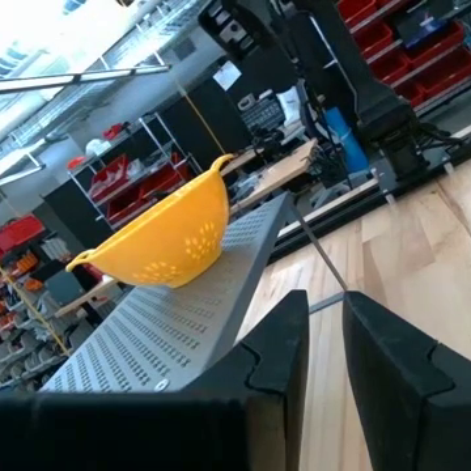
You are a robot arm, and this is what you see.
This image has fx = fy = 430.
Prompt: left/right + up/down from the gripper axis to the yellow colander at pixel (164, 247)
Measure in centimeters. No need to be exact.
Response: 12 left / 7 down

